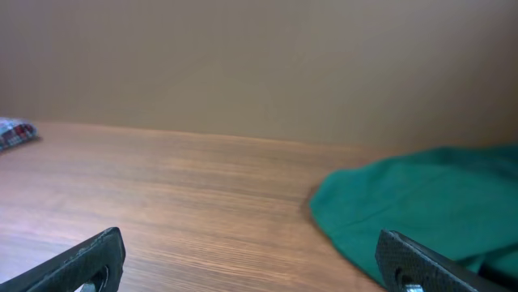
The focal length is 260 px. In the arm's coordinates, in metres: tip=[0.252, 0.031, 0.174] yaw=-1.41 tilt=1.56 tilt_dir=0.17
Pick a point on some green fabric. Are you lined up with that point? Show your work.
Green fabric: pixel (438, 194)
Spot straight below the gripper: below the image
Error right in the image: about 0.239 m
Error up in the image: about 0.216 m
Image right, in the arm's axes = (cos(yaw), sin(yaw)) = (cos(-1.41), sin(-1.41)) = (0.160, -0.987)
Image up, in the arm's axes = (-sin(yaw), cos(yaw)) = (0.987, 0.160)
Move = error right * image right + error up * image up = 0.239 * (0.160, -0.987) + 0.216 * (0.987, 0.160) = (0.251, -0.201) m
Target = tip + move = (0.252, 0.031) + (0.251, -0.201) = (0.503, -0.170) m
Length of the move = sqrt(0.251^2 + (-0.201)^2) = 0.322 m
Lined up (within 0.02 m)? 0.322 >= 0.02, so no
